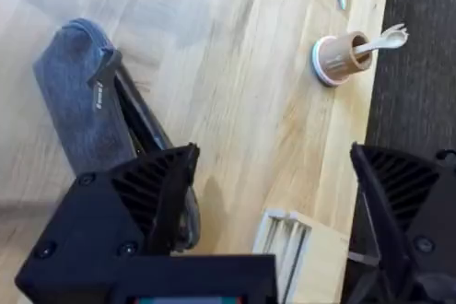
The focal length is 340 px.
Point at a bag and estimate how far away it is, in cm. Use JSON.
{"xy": [83, 101], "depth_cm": 27.5}
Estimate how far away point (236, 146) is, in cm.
43.5
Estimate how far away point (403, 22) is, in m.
2.043
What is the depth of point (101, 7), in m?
0.361
